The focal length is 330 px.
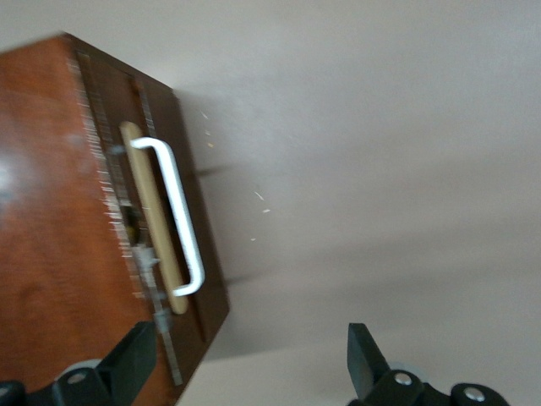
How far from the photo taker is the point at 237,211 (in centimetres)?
48.7

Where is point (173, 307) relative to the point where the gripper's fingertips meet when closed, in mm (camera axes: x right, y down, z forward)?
(-89, 38, 161)

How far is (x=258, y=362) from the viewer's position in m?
0.515

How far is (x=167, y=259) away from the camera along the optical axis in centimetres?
33.1

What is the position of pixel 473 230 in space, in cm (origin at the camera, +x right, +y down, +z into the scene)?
(27.8, 3.3, 45.1)

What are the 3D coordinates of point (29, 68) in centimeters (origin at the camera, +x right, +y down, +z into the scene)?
(-20.6, -11.7, 27.4)

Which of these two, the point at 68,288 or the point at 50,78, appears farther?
the point at 68,288

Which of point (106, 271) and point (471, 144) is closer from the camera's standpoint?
point (106, 271)

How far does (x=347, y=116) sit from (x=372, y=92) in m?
0.044

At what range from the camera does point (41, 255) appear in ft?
0.972

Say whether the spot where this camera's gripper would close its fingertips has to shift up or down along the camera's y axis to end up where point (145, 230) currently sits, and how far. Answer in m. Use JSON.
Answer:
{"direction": "up", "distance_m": 0.040}

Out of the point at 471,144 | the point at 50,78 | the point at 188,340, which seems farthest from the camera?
the point at 471,144

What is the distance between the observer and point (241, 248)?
0.494 meters

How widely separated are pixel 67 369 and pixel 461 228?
1.628 ft

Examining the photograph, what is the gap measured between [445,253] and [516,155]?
159 mm

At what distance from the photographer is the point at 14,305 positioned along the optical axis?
307 mm

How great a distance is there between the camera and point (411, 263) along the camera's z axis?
46.7 cm

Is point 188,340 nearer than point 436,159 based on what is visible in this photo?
Yes

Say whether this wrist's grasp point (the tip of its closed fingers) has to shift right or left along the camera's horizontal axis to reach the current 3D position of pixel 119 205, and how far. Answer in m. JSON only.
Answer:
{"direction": "left", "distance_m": 0.123}

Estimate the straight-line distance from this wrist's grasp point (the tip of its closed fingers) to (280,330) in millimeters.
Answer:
364

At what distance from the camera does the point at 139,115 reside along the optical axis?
350 millimetres

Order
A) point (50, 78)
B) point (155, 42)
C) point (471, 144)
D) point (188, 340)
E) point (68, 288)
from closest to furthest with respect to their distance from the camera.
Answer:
point (50, 78)
point (68, 288)
point (188, 340)
point (471, 144)
point (155, 42)

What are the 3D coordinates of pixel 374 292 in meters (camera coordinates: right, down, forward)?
(0.148, 0.126, 0.480)

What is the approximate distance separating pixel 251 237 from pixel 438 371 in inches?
13.49

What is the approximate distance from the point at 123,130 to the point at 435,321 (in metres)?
0.478

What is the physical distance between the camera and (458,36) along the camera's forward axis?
0.420 m

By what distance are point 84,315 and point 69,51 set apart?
232mm
